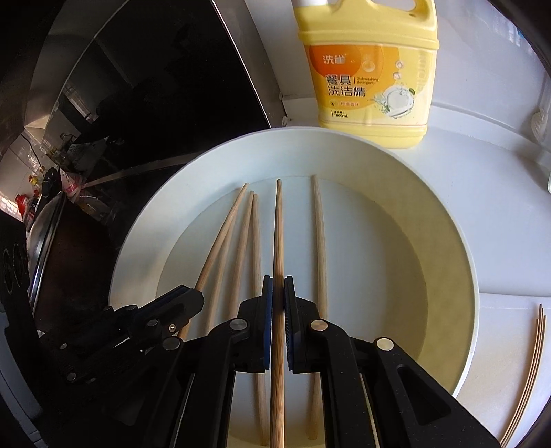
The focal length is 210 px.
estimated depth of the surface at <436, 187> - 18.7cm.
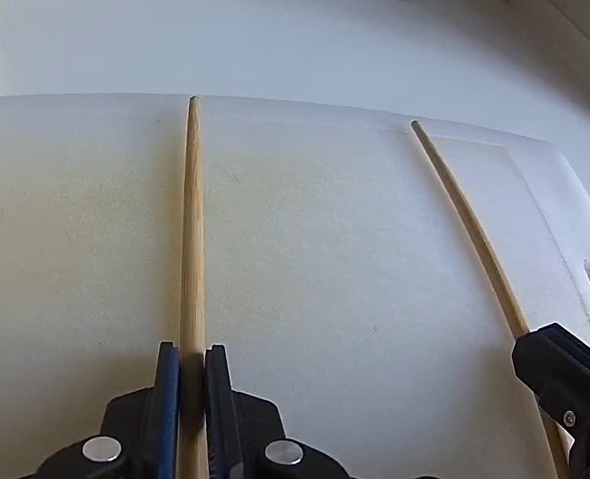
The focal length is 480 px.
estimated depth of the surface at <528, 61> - 37.1cm.
